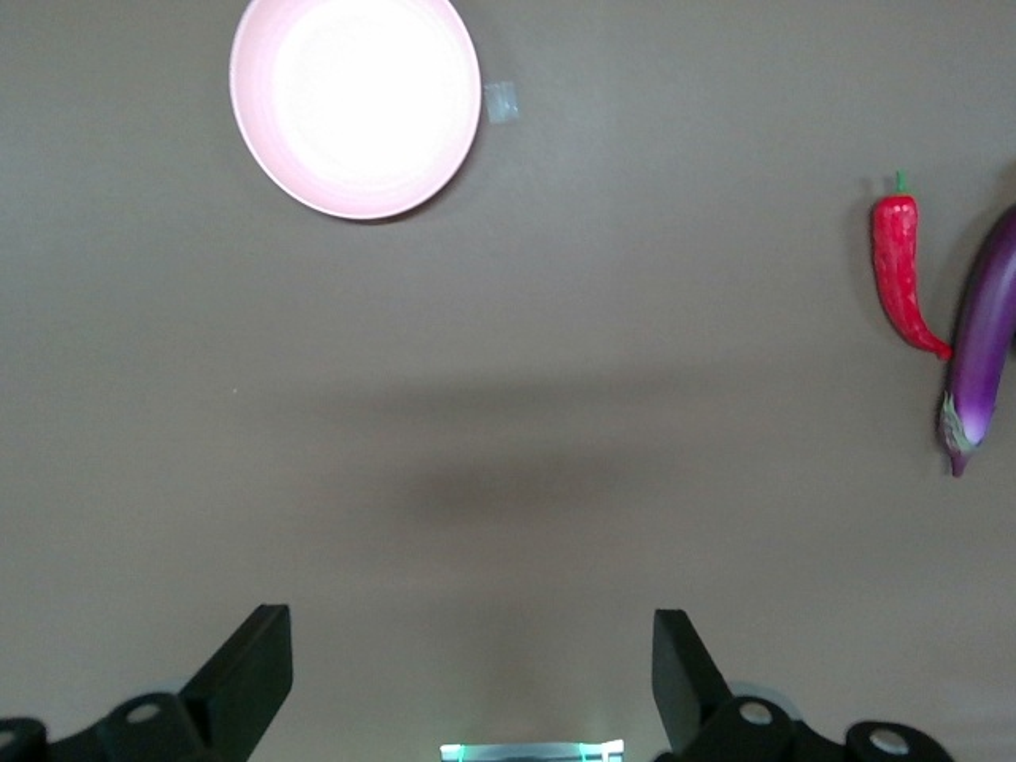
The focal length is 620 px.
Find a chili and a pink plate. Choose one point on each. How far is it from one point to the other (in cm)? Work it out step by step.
Chili: pixel (900, 269), depth ≈ 51.6 cm
Pink plate: pixel (356, 99), depth ≈ 50.1 cm
Offset in the image plane ≈ 47.6 cm
Depth offset = 51.6 − 50.1 = 1.5 cm
Total distance = √(offset in the image plane² + depth offset²) = √(47.6² + 1.5²) = 47.6 cm
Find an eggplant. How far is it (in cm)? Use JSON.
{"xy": [985, 342], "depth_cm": 52.3}
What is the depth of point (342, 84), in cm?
49.8
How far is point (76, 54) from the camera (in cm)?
49.8
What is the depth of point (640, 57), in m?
0.498
